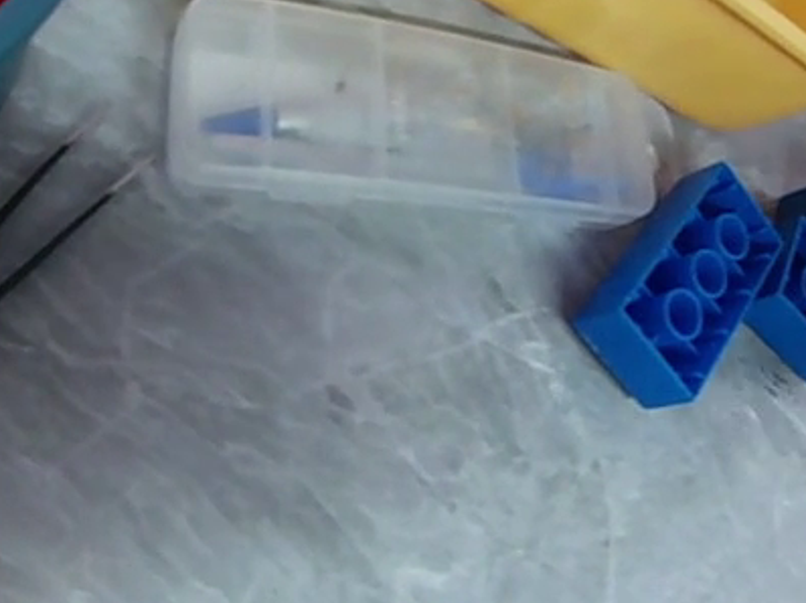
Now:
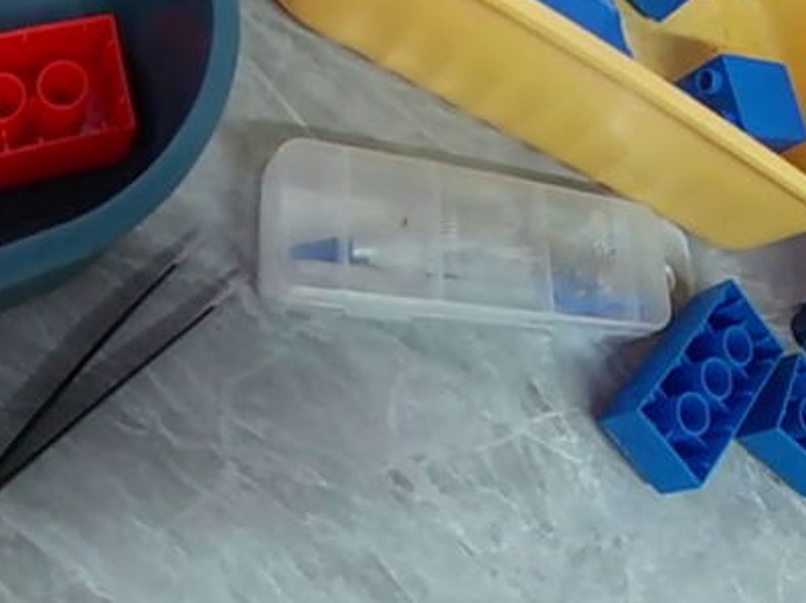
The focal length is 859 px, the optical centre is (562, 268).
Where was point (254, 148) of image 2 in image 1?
[166, 9]
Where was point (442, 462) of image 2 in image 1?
[388, 375]
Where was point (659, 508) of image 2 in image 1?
[643, 426]
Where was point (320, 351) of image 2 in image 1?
[241, 243]
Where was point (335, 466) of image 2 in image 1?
[258, 382]
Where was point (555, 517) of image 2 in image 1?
[524, 437]
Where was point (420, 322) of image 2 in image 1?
[360, 207]
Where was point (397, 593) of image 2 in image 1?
[337, 536]
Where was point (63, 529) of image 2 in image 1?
out of view
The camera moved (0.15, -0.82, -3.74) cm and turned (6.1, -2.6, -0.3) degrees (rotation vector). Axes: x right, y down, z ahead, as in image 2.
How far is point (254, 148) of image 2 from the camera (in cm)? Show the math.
Same point in image 1: (166, 9)
Lens distortion: too large to triangulate
Estimated depth ≈ 21.7 cm
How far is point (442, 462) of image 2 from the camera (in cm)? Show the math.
Same point in image 1: (388, 375)
Lens distortion: small
With the camera's turn undone = (388, 375) rotated by (-6.1, 2.6, 0.3) degrees = (425, 467)
Parallax in x = 425 - 442 = -17 px
Pixels from centre = 425 - 562 = -137 px
Depth = (focal length × move right - pixels from centre × move ahead) / parallax = (859 × 0.15 - (-137) × (-3.74)) / (-17) = (128.85 - 512.38) / (-17) = -383.53 / (-17) = 22.6 cm
